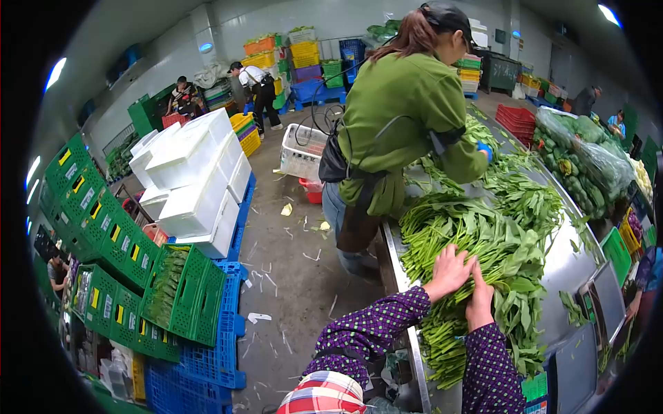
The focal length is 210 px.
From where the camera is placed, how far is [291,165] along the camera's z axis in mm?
1755

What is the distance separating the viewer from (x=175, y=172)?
1.19 meters

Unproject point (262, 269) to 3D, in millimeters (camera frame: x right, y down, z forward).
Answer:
(-711, 563, 1577)

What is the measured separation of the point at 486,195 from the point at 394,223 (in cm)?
50.9

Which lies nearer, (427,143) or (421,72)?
(421,72)

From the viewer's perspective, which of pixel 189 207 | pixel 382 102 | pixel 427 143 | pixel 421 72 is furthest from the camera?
pixel 189 207

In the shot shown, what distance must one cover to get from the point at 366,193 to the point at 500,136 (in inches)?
56.94

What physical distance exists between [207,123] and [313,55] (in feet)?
12.61

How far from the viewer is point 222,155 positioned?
165.3cm

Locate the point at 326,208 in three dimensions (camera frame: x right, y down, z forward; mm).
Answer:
(-84, 31, 792)

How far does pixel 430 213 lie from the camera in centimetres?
71.6

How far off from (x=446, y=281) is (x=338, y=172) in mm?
446

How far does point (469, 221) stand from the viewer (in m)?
0.53

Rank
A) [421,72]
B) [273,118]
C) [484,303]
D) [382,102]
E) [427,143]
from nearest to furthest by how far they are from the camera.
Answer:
1. [484,303]
2. [421,72]
3. [382,102]
4. [427,143]
5. [273,118]

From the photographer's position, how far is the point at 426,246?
0.61 m

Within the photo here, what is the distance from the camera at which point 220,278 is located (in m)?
1.31

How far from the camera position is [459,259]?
42.1 centimetres

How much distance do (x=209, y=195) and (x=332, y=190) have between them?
125.1cm

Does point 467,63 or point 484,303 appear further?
point 467,63

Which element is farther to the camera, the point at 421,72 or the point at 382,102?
the point at 382,102

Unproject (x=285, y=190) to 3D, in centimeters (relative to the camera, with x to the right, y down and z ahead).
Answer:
(-69.9, -11.5, 224.7)

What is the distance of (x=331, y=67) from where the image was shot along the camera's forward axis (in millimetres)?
4085

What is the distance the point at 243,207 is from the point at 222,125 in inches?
34.25
